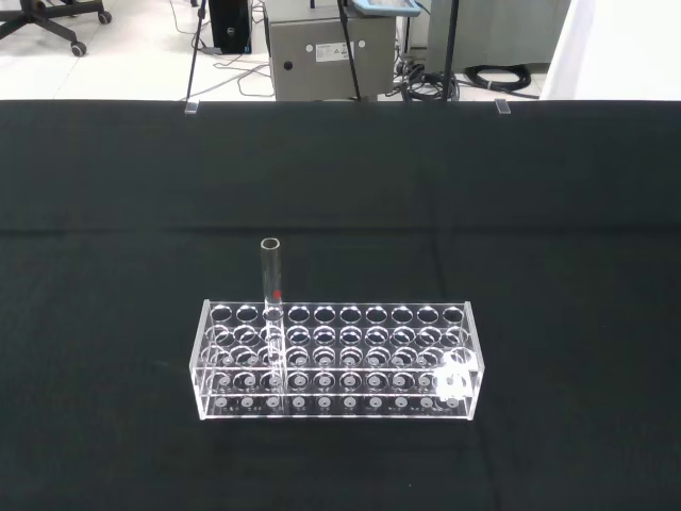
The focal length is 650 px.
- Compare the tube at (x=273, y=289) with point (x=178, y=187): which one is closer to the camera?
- The tube at (x=273, y=289).
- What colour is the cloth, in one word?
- Black
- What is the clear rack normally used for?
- It is used to hold test tubes upright.
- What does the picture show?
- A clear rack holding a single glass test tube stands on a dark cloth, with cables and equipment on the floor behind.
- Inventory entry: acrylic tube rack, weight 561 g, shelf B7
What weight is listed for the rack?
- The listed weight is 561 g.
